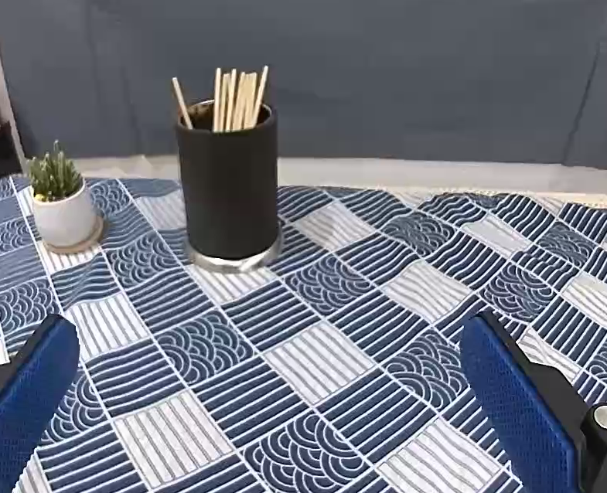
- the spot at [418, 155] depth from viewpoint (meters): 0.705
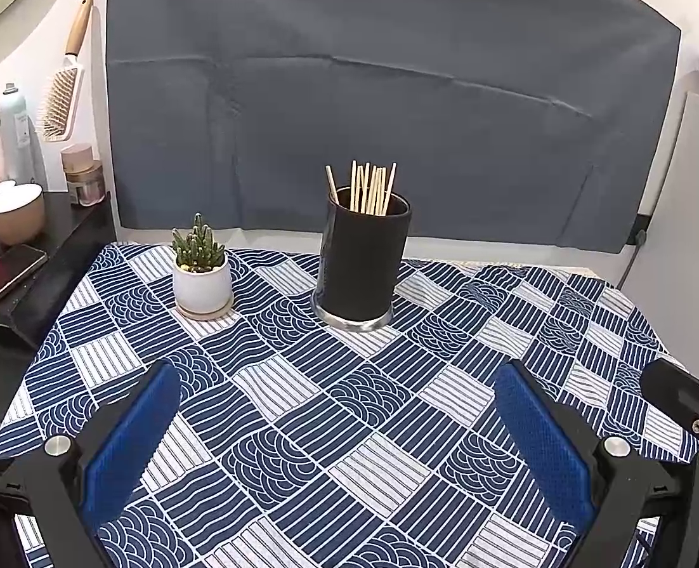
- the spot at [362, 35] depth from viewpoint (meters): 0.517
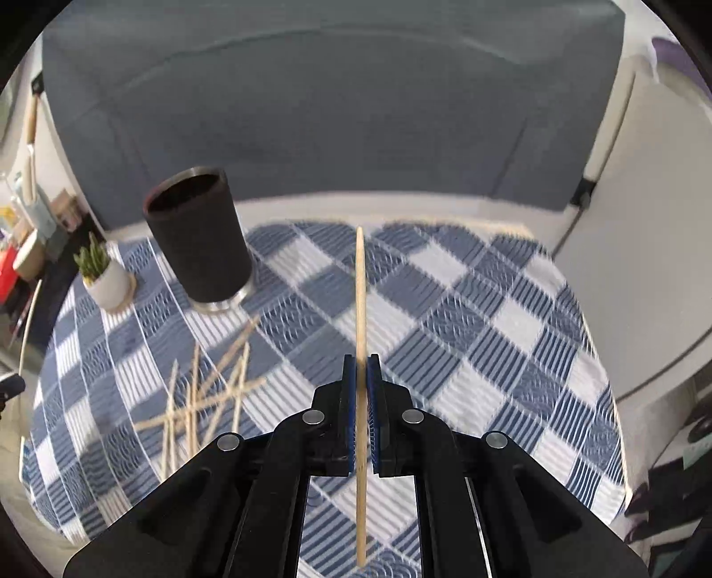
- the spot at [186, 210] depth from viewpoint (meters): 0.220
